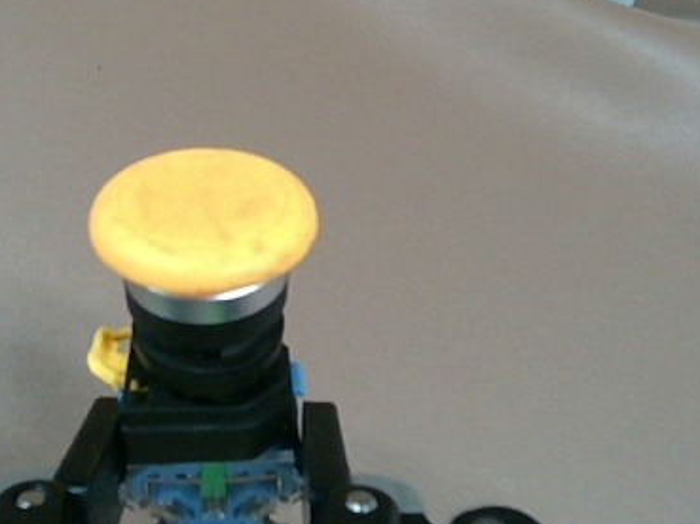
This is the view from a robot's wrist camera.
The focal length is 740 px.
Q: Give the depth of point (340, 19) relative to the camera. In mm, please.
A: Roughly 337 mm
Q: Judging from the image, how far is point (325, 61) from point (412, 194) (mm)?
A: Roughly 74 mm
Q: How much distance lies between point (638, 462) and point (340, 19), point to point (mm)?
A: Roughly 220 mm
